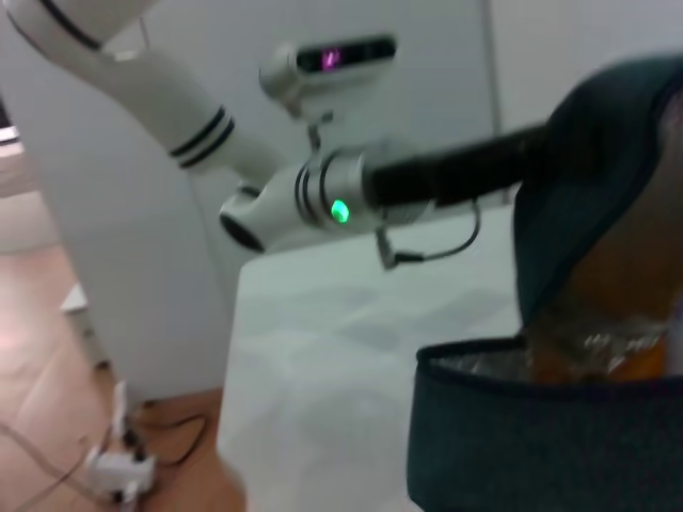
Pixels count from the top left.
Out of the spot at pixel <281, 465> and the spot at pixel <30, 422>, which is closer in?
spot at pixel <281, 465>
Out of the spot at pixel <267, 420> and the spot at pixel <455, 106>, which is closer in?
spot at pixel <267, 420>
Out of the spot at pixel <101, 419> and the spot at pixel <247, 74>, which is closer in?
spot at pixel <247, 74>
